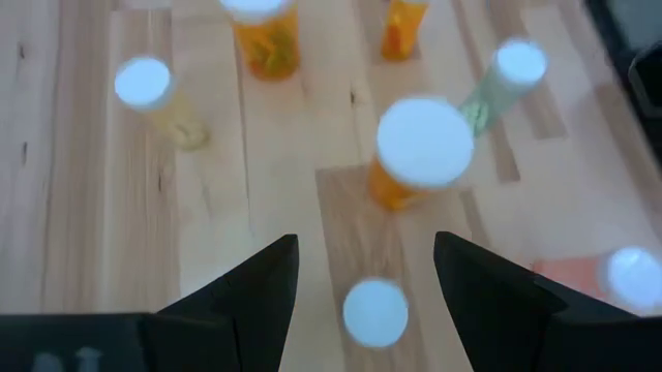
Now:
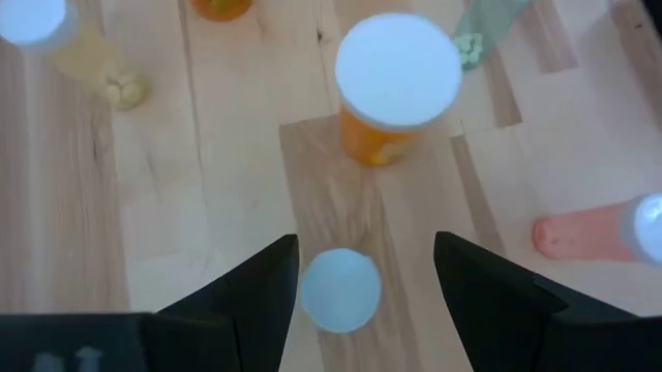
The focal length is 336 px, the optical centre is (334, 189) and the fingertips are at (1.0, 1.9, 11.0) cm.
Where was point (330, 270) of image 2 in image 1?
[364, 299]
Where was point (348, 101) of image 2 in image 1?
[383, 160]
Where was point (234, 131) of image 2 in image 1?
[277, 173]
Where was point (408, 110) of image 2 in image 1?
[431, 172]
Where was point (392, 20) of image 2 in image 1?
[419, 104]
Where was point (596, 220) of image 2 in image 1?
[580, 266]
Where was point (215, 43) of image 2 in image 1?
[265, 100]
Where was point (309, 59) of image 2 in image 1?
[343, 118]
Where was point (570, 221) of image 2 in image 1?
[560, 266]
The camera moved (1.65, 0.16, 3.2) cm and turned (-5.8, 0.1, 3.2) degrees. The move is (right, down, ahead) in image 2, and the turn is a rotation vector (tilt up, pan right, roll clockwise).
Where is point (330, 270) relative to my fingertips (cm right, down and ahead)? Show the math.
Same point in image 1: (364, 299)
Lens distortion: small
With the camera's turn undone = (364, 299) rotated by (5.8, -0.1, -3.2) degrees = (368, 261)
Shift in x = 368 − 330 = 38 px
Pixels from centre = 368 − 334 = 34 px
Depth = (focal length × move right − pixels from centre × move ahead) / shift = (336 × 1.65 − 34 × 3.2) / 38 = (554.4 − 108.8) / 38 = 445.6 / 38 = 11.7 cm
Right of the camera = (x − centre x) × depth / focal length = (330 − 334) × 11.7 / 336 = -0.1 cm
Down from the camera = (y − centre y) × depth / focal length = (270 − 189) × 11.7 / 336 = 2.8 cm
Offset = (right, down, depth) − fingertips = (-0.1, 2.8, 11.7) − (1.0, 1.9, 11.0) = (-1.1, 0.9, 0.7) cm
If I closed now, would that point be between the fingertips? maybe
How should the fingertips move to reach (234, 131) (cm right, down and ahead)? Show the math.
Same point in image 1: (277, 173)
Lens distortion: small
With the camera's turn undone = (277, 173) rotated by (5.8, -0.1, -3.2) degrees = (274, 142)
Shift in x = 274 − 234 = 40 px
Pixels from centre = 274 − 334 = -60 px
Depth = (focal length × move right − pixels from centre × move ahead) / shift = (336 × 1.65 − (-60) × 3.2) / 40 = (554.4 − (-192)) / 40 = 746.4 / 40 = 18.7 cm
Right of the camera = (x − centre x) × depth / focal length = (234 − 334) × 18.7 / 336 = -5.6 cm
Down from the camera = (y − centre y) × depth / focal length = (131 − 189) × 18.7 / 336 = -3.2 cm
Offset = (right, down, depth) − fingertips = (-5.6, -3.2, 18.7) − (1.0, 1.9, 11.0) = (-6.6, -5.1, 7.7) cm
If I closed now, would that point be between the fingertips? no
